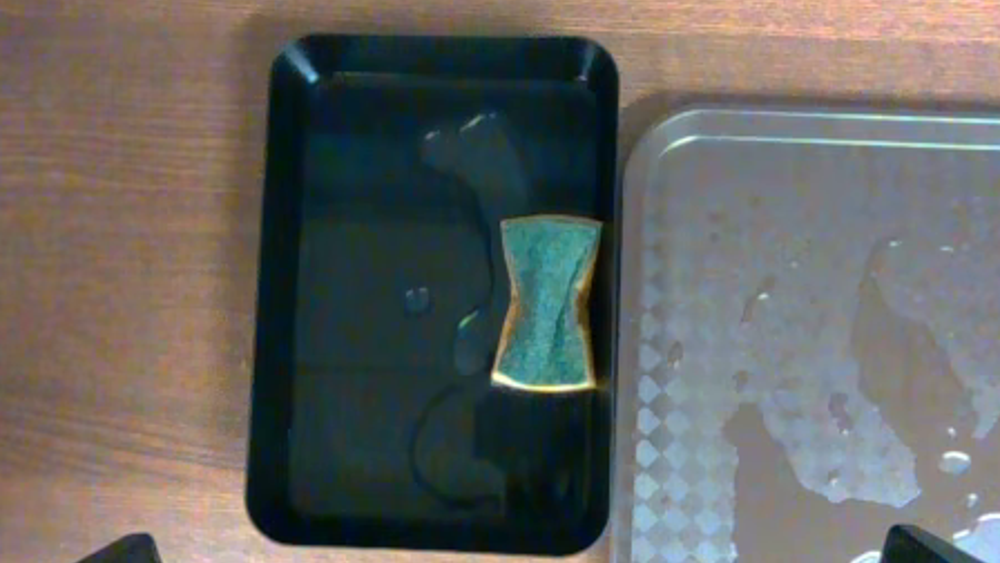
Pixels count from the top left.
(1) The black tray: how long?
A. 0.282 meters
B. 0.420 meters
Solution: A. 0.282 meters
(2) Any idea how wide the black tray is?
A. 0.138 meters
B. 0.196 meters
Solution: B. 0.196 meters
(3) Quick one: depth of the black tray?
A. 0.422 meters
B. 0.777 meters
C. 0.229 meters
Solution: A. 0.422 meters
